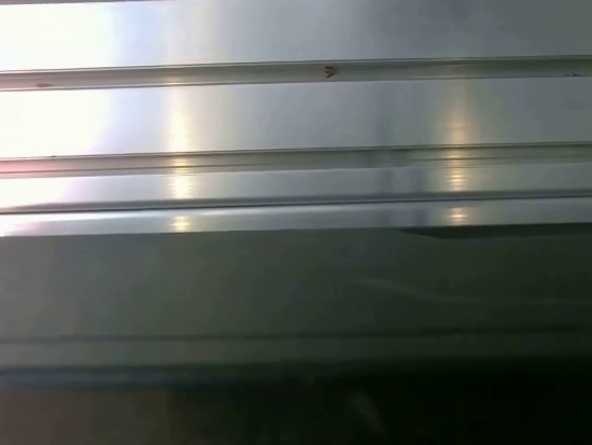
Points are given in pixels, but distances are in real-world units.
distance between the spot at (326, 30) and the spot at (66, 196): 15.0 cm
real distance the spot at (453, 106) to the spot at (82, 60): 17.6 cm
estimated depth of the spot at (453, 106): 20.3 cm
the spot at (326, 30) z distance from camera: 19.6 cm
distance from the spot at (438, 181) to the spot at (283, 138): 8.0 cm
the spot at (282, 208) distance from viewpoint: 21.2 cm
